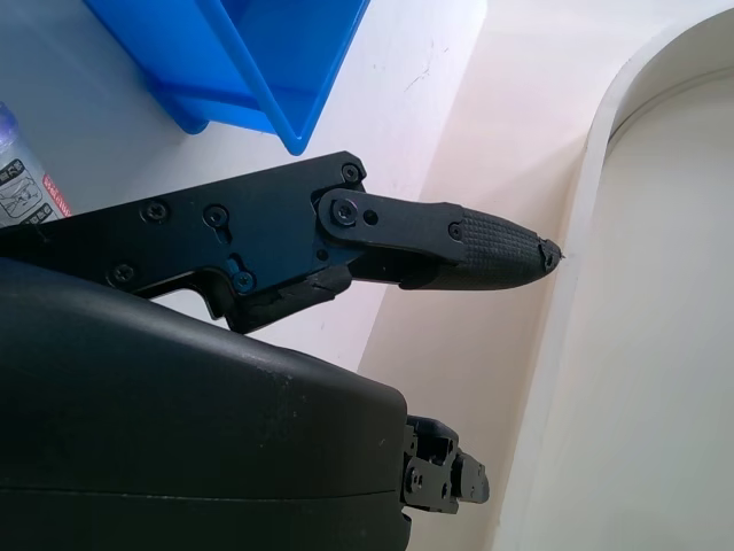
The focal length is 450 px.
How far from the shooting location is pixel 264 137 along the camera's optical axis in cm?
30.5

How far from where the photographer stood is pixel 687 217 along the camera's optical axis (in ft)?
2.526

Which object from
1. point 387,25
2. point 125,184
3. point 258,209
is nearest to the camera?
point 258,209

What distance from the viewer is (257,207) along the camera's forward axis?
0.084 metres

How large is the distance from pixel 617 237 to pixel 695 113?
0.932 ft

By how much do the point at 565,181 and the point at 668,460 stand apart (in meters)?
0.486

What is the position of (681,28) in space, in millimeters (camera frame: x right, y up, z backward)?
(480, 390, -702)

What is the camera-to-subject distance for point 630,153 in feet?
2.671

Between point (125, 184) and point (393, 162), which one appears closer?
point (125, 184)

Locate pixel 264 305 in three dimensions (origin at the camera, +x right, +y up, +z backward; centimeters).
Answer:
(-2.1, -0.5, -8.5)

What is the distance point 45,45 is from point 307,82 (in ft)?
0.357

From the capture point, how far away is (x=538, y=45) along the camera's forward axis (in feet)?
2.942

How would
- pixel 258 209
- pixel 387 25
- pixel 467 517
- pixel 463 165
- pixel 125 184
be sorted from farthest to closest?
pixel 463 165 → pixel 467 517 → pixel 387 25 → pixel 125 184 → pixel 258 209

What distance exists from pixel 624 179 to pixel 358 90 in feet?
1.973

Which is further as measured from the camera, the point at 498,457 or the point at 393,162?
the point at 498,457

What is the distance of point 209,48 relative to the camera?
0.556 ft

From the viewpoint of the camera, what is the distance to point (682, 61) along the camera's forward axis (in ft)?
2.508

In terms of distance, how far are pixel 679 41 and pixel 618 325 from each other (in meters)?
0.465

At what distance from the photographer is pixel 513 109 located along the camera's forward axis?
0.875 meters

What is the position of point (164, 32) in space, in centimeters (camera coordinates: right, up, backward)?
(-8.2, 9.4, -17.3)

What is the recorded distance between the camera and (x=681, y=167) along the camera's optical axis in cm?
79.4

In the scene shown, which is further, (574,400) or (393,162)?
(574,400)

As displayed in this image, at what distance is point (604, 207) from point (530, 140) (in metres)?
0.186
